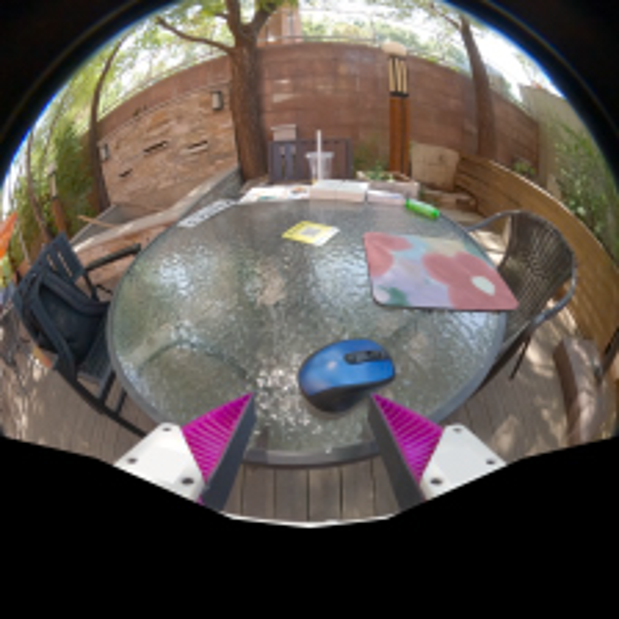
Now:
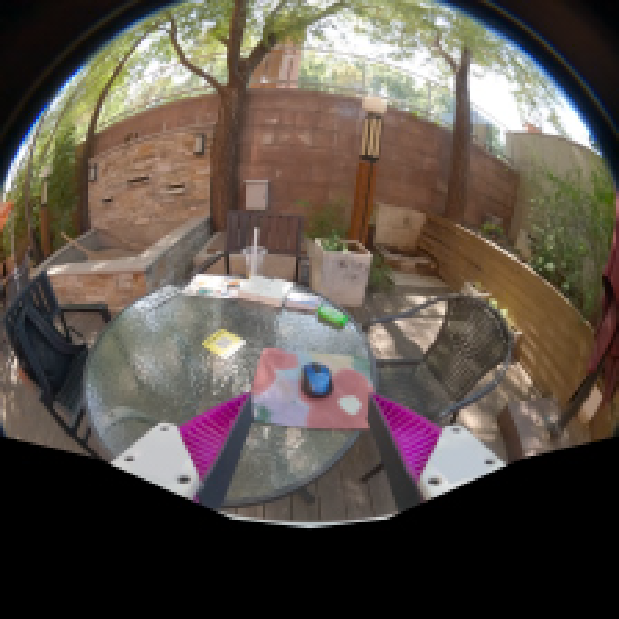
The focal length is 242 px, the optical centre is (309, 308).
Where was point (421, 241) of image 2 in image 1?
[457, 178]
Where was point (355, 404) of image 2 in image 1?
[489, 285]
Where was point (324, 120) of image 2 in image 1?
[342, 67]
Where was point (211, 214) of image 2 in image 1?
[240, 164]
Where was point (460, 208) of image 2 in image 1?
[491, 148]
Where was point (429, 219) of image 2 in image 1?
[463, 157]
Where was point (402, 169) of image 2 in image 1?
[429, 110]
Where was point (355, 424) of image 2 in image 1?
[498, 305]
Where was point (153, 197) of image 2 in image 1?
[174, 159]
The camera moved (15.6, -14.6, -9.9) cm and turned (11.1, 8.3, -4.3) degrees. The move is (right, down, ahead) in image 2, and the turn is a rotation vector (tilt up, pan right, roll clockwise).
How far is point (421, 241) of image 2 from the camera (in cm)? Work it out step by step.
In image 1: (457, 178)
Lens distortion: too large to triangulate
Depth by eye ≈ 351.5 cm
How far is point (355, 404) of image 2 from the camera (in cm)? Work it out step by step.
In image 1: (489, 285)
Lens distortion: too large to triangulate
Depth by eye ≈ 45.8 cm
